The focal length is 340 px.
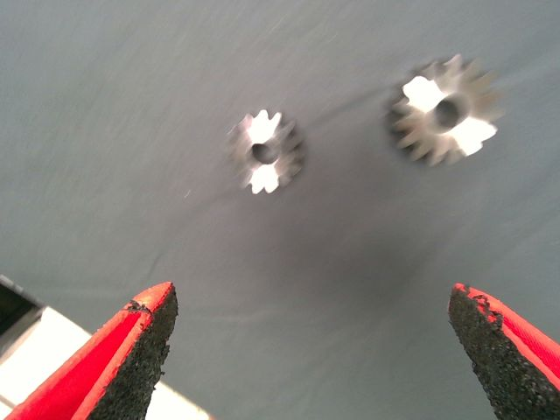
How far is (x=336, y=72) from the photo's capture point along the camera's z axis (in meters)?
0.183

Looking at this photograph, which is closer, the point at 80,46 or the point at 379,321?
the point at 80,46

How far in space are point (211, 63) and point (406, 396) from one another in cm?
27.9

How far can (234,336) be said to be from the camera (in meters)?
0.253

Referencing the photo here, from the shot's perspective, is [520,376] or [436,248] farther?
[436,248]

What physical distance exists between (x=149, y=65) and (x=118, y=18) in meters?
0.028

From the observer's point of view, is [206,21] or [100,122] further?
[100,122]

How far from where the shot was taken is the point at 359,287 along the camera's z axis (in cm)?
23.2

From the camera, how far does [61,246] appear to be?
9.32 inches

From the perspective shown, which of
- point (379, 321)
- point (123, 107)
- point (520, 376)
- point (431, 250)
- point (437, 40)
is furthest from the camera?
point (379, 321)

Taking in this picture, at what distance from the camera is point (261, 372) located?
262mm

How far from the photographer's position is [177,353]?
10.35 inches

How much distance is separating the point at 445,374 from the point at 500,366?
8.30 inches

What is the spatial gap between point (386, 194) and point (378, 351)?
0.123 meters

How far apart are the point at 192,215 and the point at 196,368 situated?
0.431ft

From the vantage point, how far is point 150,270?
0.781ft

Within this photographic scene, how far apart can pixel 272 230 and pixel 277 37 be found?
0.115 m

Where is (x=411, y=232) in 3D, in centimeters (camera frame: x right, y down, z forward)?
(8.1, 1.7, 21.4)

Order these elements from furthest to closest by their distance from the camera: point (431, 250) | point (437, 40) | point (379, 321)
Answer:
1. point (379, 321)
2. point (431, 250)
3. point (437, 40)

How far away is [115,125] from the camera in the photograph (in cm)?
20.2

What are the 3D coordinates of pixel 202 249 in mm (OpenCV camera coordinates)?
(-57, 30, 230)

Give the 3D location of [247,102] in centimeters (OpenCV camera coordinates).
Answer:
(-2.2, -5.8, 19.2)

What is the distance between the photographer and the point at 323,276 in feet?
0.757
